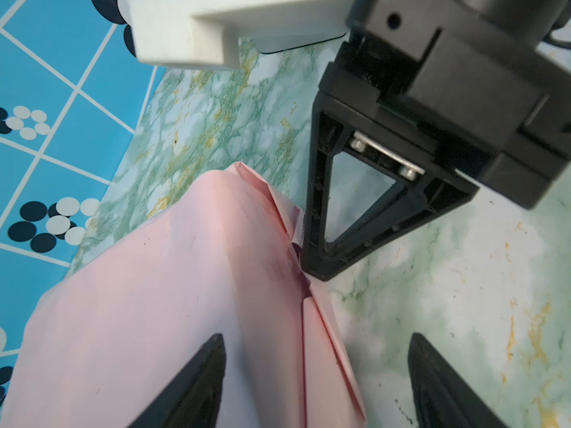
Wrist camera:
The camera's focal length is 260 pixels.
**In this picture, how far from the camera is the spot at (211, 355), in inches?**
It's 3.4 in away.

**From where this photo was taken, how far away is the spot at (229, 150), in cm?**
About 28.4 cm.

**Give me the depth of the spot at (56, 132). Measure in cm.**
I'd estimate 38.4 cm.

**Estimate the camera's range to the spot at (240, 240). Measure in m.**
Maybe 0.129 m.

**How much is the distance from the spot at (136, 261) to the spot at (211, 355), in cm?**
~9.7 cm

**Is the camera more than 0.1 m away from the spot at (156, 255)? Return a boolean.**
true

